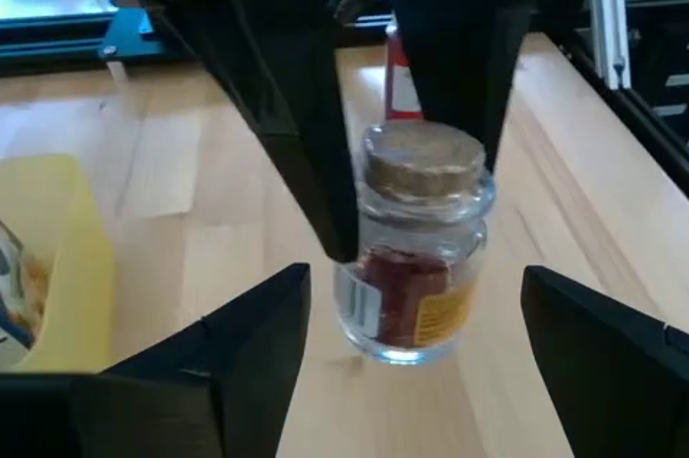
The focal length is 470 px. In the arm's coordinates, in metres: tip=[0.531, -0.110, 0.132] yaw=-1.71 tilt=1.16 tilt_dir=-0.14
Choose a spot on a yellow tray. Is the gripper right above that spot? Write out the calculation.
Yellow tray: at (32, 189)
Spot straight below the gripper: (413, 295)
Offset right in the picture: about -0.189 m
Offset up in the picture: about 0.114 m
Picture right, in the arm's axes = (cos(yaw), sin(yaw)) = (cos(-1.71), sin(-1.71)) = (-0.139, -0.990)
Picture up, in the arm's axes = (-sin(yaw), cos(yaw)) = (0.990, -0.139)
Move = offset right * picture right + offset up * picture up = -0.189 * (-0.139, -0.990) + 0.114 * (0.990, -0.139) = (0.139, 0.171) m
New position = tip + move = (0.531, -0.110) + (0.139, 0.171) = (0.670, 0.061) m
Length of the move = sqrt(0.139^2 + 0.171^2) = 0.220 m
Lined up (within 0.02 m)? 0.220 >= 0.02, so no
